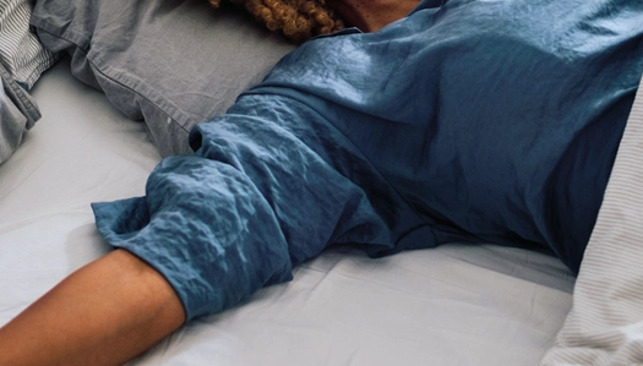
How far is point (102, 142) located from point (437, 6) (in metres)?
0.42

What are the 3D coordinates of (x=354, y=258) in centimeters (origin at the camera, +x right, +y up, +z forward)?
(3, -8, 114)

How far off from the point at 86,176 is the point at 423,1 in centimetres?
44

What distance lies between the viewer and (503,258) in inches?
45.6

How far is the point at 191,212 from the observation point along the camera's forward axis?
3.39 ft

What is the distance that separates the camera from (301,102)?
3.82 ft

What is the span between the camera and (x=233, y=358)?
1010 millimetres

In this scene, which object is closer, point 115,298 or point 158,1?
point 115,298

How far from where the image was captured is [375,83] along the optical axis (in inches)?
46.0

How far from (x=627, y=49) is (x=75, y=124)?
2.07ft

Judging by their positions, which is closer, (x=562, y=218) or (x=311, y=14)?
(x=562, y=218)

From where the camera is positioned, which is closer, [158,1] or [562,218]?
[562,218]

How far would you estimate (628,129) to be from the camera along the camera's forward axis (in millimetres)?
1040

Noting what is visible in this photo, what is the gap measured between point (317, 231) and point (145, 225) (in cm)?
17

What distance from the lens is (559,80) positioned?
109 cm

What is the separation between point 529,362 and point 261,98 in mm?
394

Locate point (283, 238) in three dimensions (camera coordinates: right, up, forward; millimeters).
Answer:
(-38, -54, 1066)

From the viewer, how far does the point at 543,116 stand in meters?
1.09

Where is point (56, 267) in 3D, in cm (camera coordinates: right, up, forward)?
(-27, -9, 108)

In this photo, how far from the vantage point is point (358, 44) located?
1224 millimetres

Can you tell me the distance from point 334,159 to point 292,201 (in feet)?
0.27
